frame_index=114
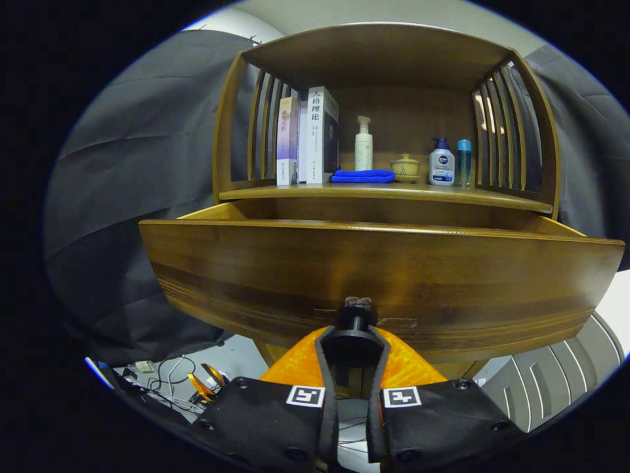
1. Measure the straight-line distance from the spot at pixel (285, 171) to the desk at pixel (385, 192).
0.25 m
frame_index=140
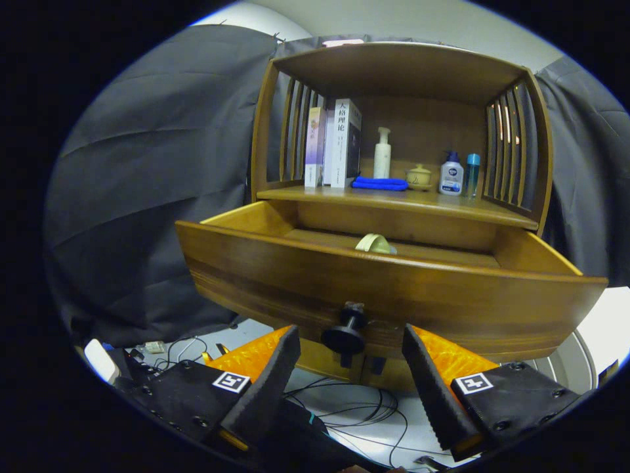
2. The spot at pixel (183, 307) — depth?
0.84 m
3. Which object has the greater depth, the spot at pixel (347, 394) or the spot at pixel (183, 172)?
The spot at pixel (183, 172)
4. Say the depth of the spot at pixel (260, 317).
0.24 m
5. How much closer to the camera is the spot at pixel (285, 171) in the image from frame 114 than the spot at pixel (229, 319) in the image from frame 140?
0.60 m
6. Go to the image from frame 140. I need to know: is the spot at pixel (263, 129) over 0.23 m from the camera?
Yes
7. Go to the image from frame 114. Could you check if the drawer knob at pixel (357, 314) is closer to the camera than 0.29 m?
Yes
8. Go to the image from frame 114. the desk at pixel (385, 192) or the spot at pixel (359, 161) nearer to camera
The desk at pixel (385, 192)
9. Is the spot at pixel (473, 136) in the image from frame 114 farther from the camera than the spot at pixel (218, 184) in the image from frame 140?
No
